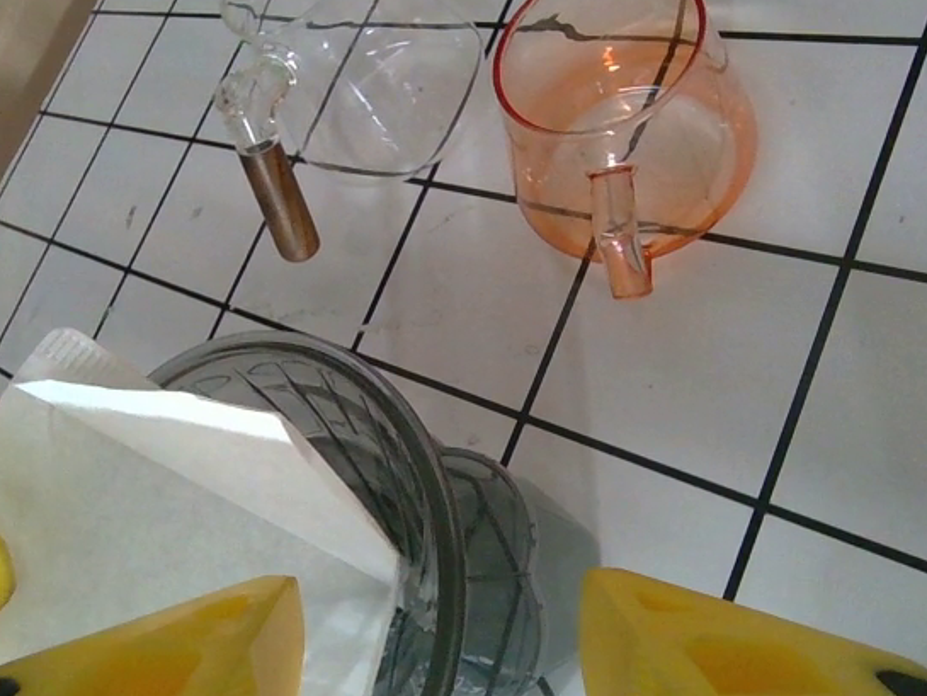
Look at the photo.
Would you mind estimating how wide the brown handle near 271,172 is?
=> 20 millimeters.
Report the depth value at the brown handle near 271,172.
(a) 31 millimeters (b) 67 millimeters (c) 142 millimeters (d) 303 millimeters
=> d
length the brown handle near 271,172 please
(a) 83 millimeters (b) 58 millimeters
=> b
